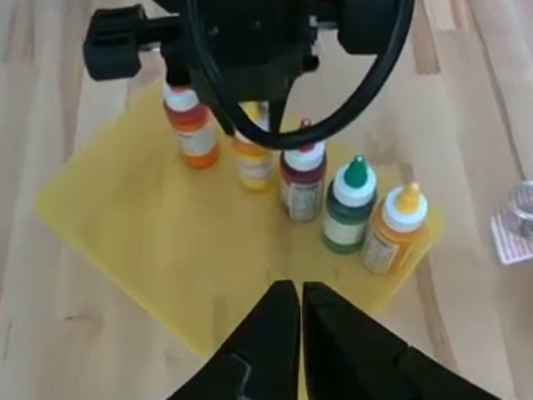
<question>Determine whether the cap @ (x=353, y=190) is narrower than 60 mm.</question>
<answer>yes</answer>
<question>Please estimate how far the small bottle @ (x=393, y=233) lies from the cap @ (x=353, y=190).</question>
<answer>39 mm</answer>
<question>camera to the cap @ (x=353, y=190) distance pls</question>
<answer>337 mm</answer>
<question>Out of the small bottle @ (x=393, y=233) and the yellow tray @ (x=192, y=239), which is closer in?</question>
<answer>the small bottle</answer>
